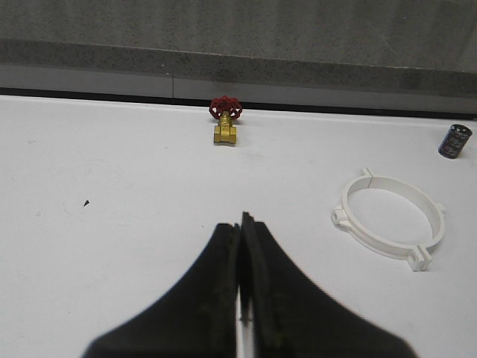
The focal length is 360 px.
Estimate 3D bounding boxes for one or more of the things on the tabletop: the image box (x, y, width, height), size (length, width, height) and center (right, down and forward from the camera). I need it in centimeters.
- white plastic ring: [332, 169, 113, 102], [12.9, 12.1, 2.0], [18.9, 4.2, 45.9] cm

